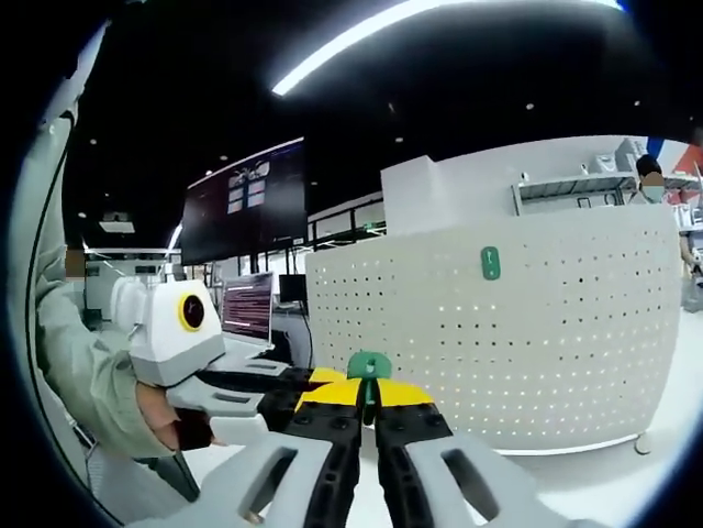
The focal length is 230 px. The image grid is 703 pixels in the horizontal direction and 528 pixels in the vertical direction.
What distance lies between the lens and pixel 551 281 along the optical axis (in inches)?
8.81

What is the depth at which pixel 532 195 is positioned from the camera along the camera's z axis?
73.87 inches

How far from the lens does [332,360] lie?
45.8 cm

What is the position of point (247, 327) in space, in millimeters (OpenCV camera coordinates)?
(-402, 196, 722)

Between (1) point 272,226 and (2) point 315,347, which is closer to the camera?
(2) point 315,347

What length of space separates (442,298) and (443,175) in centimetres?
286.9

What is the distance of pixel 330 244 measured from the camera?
4660 millimetres

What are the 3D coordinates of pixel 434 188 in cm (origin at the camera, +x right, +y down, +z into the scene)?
(87.9, -101.5, 266.5)

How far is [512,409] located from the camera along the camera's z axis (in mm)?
244

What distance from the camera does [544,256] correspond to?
23.0 cm

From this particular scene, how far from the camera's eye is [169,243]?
13.324 ft

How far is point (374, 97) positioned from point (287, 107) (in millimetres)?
903

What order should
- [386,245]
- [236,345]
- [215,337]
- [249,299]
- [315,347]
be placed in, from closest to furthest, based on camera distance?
[215,337] < [386,245] < [315,347] < [236,345] < [249,299]

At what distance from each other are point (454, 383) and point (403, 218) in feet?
9.00

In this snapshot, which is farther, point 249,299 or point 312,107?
point 312,107

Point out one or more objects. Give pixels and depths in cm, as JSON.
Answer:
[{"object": "dark wall screen", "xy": [244, 198], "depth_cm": 67.2}]

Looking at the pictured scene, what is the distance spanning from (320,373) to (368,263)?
26.9 centimetres

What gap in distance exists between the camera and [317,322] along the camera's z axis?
0.48m
